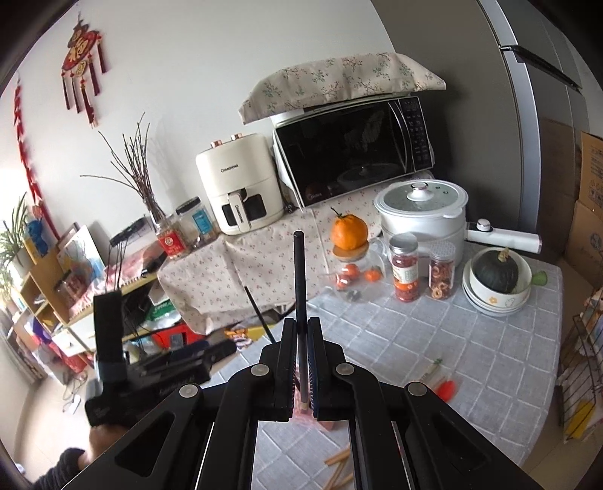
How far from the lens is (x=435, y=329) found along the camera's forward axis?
1.308 feet

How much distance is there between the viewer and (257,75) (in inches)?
26.46

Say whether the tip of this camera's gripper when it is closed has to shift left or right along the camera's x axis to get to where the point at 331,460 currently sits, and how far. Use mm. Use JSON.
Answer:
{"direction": "right", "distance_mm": 41}

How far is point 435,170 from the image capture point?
0.821 metres

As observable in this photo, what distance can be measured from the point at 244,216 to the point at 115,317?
522 mm

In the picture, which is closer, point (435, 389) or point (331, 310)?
point (435, 389)

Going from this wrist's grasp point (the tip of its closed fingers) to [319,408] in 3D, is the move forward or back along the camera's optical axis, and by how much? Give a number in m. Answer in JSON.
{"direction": "back", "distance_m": 0.064}

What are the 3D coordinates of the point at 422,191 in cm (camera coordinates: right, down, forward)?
(27.6, -17.1, 46.8)

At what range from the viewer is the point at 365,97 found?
50.2 centimetres

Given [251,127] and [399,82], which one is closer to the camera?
[399,82]

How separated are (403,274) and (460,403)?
278 millimetres

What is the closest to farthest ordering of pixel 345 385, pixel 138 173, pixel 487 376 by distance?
pixel 345 385, pixel 487 376, pixel 138 173

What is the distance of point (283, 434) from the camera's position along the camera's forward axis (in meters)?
0.330

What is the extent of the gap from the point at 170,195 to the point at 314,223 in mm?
656

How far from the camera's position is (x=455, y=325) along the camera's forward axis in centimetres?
38.4

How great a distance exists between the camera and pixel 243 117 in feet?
1.411

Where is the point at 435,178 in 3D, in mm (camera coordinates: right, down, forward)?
(576, -381, 845)

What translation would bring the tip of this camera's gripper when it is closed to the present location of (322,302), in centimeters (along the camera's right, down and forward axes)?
(4.8, 5.8, 44.8)

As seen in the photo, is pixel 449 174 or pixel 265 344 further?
pixel 449 174

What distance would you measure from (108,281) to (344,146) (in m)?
1.072

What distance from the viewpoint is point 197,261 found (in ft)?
2.379

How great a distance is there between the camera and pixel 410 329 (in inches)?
16.66

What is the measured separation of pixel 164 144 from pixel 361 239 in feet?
2.856

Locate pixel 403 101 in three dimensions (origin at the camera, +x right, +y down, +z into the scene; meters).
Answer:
(0.292, -0.474, 0.502)

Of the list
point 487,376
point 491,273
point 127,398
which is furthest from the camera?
point 491,273

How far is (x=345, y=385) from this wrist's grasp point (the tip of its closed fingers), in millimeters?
58

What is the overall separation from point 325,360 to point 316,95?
598 millimetres
